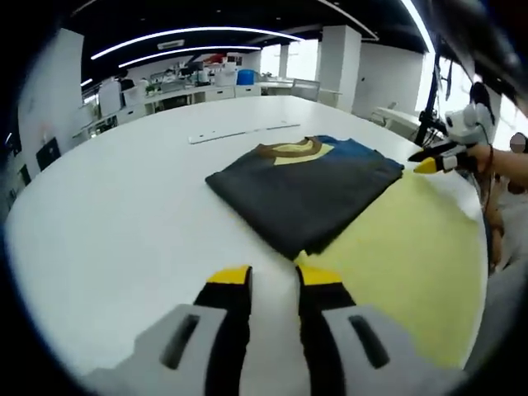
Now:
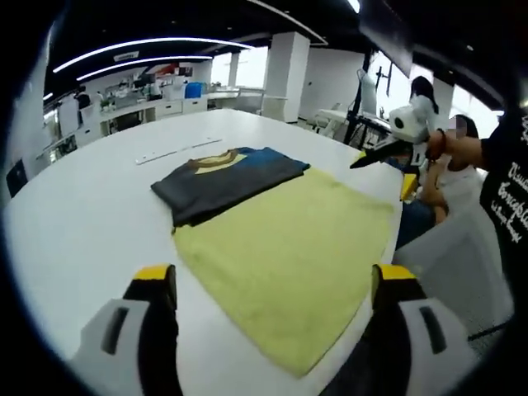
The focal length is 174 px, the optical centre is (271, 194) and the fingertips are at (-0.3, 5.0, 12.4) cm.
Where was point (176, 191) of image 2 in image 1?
[248, 186]
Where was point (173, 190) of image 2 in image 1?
[243, 185]
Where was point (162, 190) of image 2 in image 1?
[225, 184]
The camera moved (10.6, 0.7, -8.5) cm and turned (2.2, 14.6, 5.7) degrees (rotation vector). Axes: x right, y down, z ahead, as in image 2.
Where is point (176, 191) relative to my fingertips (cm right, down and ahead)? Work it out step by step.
Match in image 1: (248, 186)
Lens distortion: too large to triangulate
Estimated depth ≈ 28.7 cm
Right of the camera ≈ -17.5 cm
Down from the camera ≈ -0.5 cm
Offset = (right, down, depth) - fingertips = (-17.5, -0.5, 28.7) - (-0.3, 5.0, 12.4) = (-17.2, -5.5, 16.3) cm
Would the fingertips close on that exact spot? no
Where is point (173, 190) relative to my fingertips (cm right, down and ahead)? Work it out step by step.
Match in image 1: (243, 185)
Lens distortion: too large to triangulate
Estimated depth ≈ 28.8 cm
Right of the camera ≈ -18.3 cm
Down from the camera ≈ -0.7 cm
Offset = (right, down, depth) - fingertips = (-18.3, -0.7, 28.8) - (-0.3, 5.0, 12.4) = (-18.0, -5.7, 16.4) cm
Would the fingertips close on that exact spot? no
